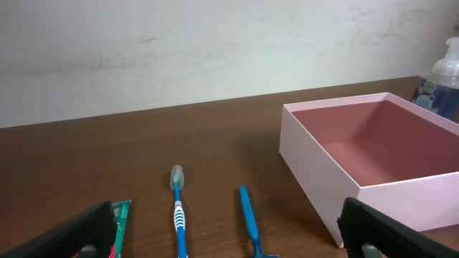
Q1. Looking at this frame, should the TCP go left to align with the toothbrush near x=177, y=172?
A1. Yep

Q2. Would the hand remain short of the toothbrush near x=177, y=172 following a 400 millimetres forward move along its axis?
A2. Nope

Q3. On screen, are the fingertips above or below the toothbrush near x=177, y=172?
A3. Below

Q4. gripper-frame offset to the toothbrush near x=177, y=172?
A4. Left 81 millimetres, down 143 millimetres and forward 219 millimetres

